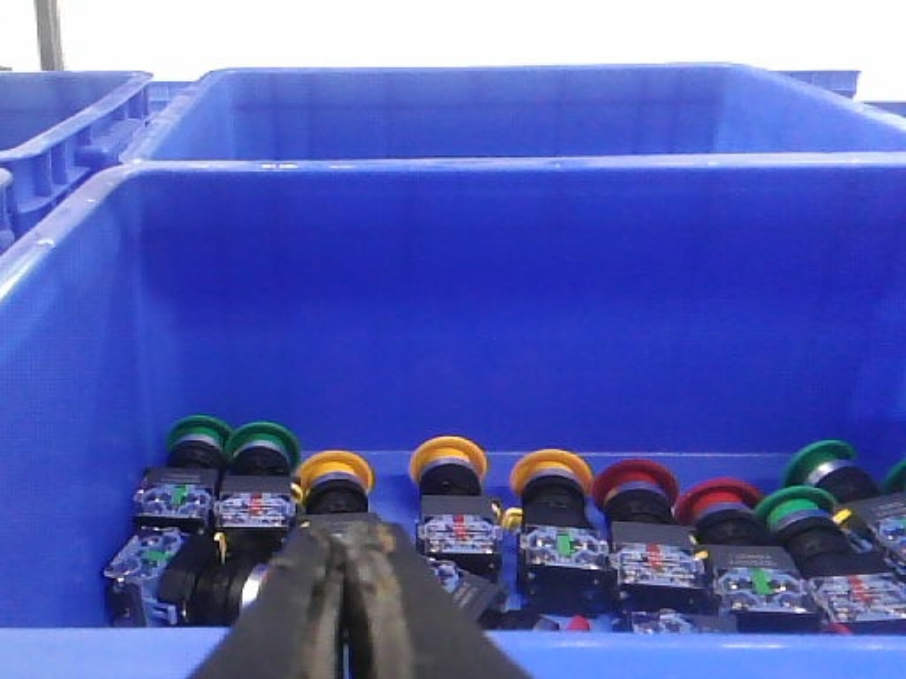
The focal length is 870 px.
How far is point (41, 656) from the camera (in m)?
0.139
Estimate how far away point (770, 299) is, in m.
0.427
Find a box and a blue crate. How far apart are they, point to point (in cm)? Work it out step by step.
Box: at (593, 110), depth ≈ 68.1 cm
Blue crate: at (696, 313), depth ≈ 43.1 cm
Offset across the image ≈ 18.1 cm
Depth offset = 68.1 - 43.1 = 25.0 cm
Total distance = √(offset across the image² + depth offset²) = √(18.1² + 25.0²) = 30.9 cm
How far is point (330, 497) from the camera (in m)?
0.396
